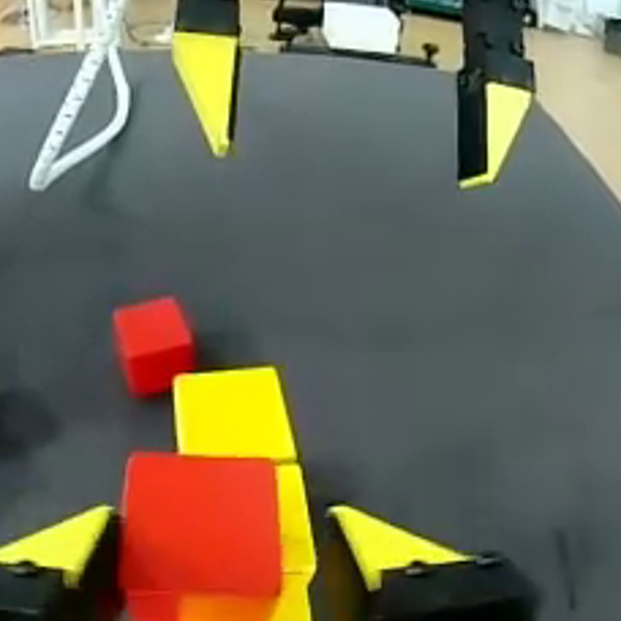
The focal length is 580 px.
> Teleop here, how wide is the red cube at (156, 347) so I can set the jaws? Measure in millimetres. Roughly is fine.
32 mm
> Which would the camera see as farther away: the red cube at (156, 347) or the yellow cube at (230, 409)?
the red cube
